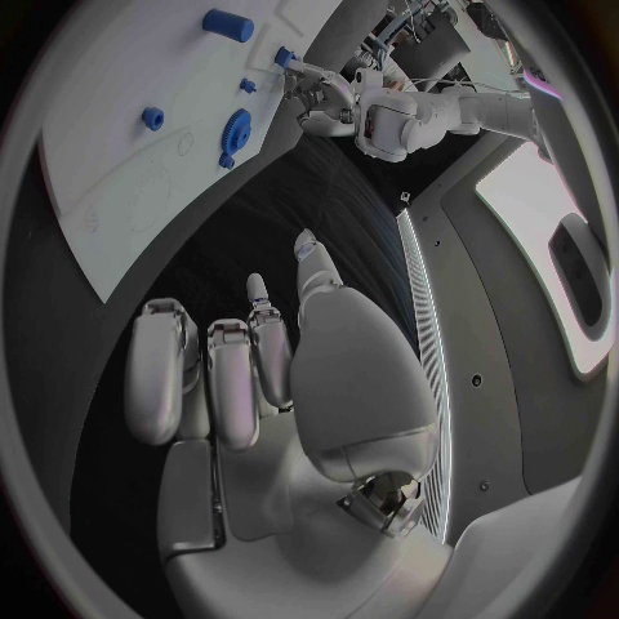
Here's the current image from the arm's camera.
how far away is the spot at (259, 119) from the camera in this shot
Answer in cm.

~24.7 centimeters

Farther one, the spot at (154, 225) or the blue gear at (235, 130)?

the blue gear at (235, 130)

What's the camera's distance to the spot at (209, 143) in cm?

~17.4 centimeters

What's the camera's distance to the spot at (167, 194) in cm?

~15.6 centimeters

Which is the more distant of the spot at (217, 185) and the spot at (164, 209)?

the spot at (217, 185)

